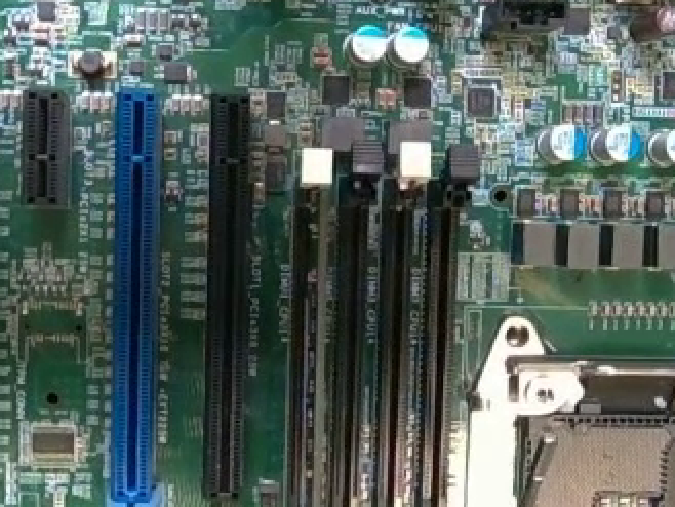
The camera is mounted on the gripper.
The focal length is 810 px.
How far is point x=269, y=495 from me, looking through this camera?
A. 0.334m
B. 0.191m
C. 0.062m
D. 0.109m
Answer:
B
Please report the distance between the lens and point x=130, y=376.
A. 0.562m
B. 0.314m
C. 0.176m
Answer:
C
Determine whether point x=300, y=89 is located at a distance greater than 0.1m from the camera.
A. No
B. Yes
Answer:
B
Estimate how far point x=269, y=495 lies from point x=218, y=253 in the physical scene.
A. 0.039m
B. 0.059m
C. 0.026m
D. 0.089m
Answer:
B
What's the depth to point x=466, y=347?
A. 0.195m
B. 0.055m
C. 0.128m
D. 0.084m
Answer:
A
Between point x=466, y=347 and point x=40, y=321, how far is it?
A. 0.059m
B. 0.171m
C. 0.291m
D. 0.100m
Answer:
D
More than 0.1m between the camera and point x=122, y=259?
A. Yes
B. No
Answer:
A
